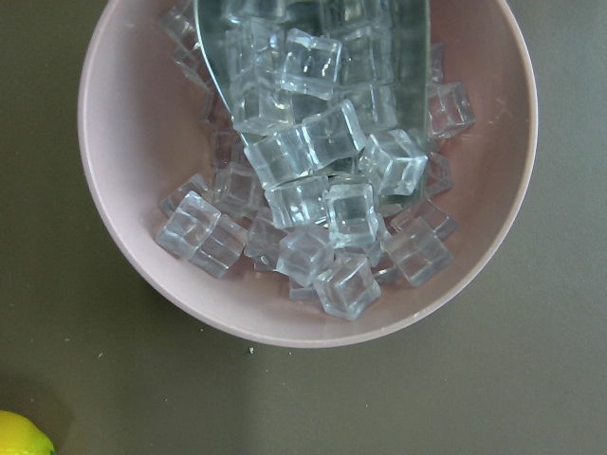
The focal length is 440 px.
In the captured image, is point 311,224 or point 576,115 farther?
point 576,115

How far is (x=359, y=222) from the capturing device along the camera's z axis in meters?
0.204

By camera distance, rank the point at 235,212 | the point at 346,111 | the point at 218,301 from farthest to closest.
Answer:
the point at 235,212 > the point at 218,301 > the point at 346,111

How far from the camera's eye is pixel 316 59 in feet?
0.635

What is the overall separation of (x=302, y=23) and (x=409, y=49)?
0.051 m

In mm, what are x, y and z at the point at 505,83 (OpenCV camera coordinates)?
(96, -68, 209)

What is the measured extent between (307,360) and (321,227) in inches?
4.76

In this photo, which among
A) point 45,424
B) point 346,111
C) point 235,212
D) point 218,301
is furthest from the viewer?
point 45,424

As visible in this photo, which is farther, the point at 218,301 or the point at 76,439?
the point at 76,439

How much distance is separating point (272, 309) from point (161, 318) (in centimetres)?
10.2

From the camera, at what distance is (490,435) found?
0.294 m

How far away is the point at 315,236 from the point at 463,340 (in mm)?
149

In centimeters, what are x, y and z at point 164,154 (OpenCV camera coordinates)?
(-7.9, -4.0, 24.6)

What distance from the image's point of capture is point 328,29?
0.202 m

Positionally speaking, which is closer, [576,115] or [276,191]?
[276,191]

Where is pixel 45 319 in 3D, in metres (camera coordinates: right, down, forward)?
(-0.171, 0.062, 0.289)

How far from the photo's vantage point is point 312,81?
19.8 centimetres

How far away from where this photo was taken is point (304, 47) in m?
0.192

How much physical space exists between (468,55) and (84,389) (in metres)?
0.308

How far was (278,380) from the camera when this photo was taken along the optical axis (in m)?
0.292

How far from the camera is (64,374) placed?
0.289 m

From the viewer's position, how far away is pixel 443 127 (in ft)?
0.771

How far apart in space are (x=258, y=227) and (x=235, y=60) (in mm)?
84
